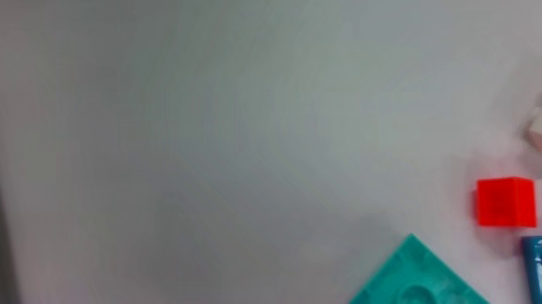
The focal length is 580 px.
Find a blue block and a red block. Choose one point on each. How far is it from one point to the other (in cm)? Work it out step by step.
Blue block: at (530, 242), depth ≈ 18.9 cm
Red block: at (505, 199), depth ≈ 19.0 cm
Gap across the image ≈ 1.6 cm
Depth gap = 19.0 - 18.9 = 0.1 cm
Distance = √(gap across the image² + depth gap²) = √(1.6² + 0.1²) = 1.6 cm
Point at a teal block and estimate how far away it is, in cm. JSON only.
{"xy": [412, 277], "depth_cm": 18.9}
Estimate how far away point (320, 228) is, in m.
0.205
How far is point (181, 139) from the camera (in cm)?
22.1
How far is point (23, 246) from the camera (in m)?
0.216
